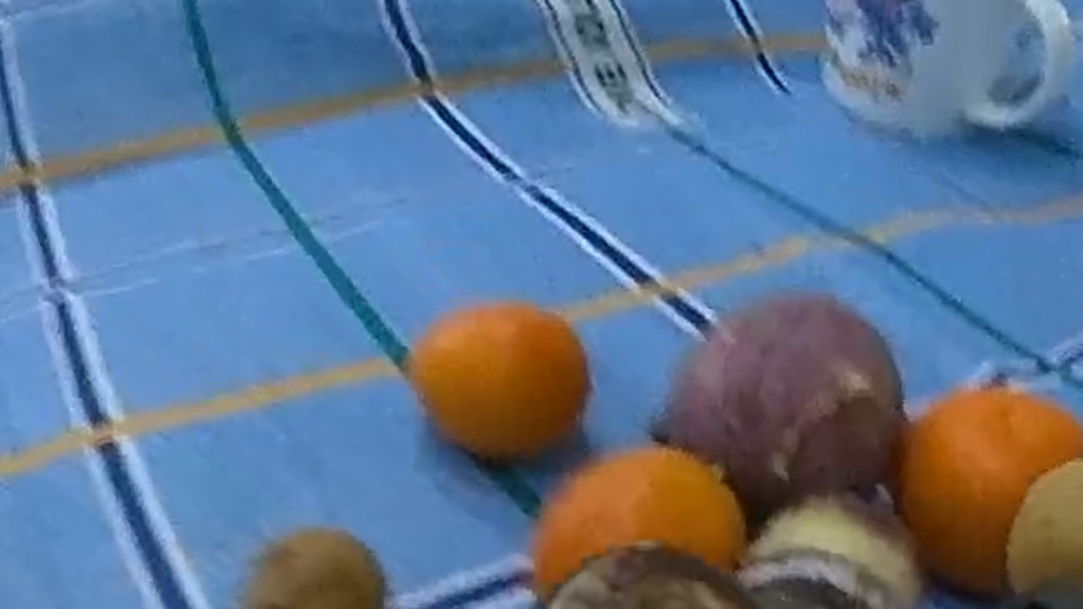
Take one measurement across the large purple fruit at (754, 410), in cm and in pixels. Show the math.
Actual span ~ 4.9 cm
Edge pixels: (656, 423), (904, 391)
Apparent span = sqrt((904 - 656)**2 + (423 - 391)**2) = 250 px
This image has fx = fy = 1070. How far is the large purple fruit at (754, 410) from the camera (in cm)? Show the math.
Depth = focal length * actual span / apparent span = 1070 * 4.9 / 250 = 21.0 cm
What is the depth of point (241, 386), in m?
0.246
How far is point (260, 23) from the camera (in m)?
0.361
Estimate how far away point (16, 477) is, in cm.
21.2
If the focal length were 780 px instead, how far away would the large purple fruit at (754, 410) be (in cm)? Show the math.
Depth = focal length * actual span / apparent span = 780 * 4.9 / 250 = 15.3 cm
